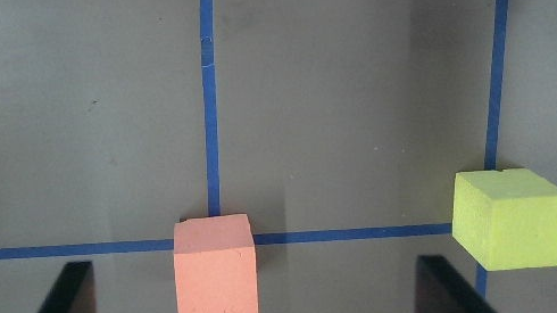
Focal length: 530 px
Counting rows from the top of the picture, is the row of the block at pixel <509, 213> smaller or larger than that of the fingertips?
smaller

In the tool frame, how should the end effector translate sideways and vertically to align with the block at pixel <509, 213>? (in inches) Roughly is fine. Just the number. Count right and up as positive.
8, -3

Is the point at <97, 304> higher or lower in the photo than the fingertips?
lower

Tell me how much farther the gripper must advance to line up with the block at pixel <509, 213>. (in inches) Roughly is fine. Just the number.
9

